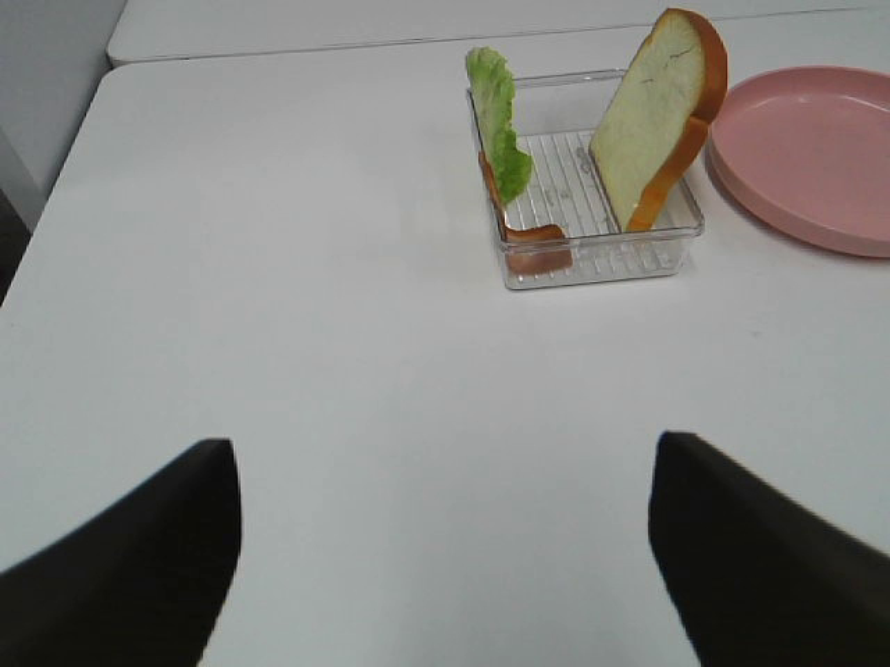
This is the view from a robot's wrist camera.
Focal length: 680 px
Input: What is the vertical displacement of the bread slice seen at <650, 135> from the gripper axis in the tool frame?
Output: 1.2 centimeters up
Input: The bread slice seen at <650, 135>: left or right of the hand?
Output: right
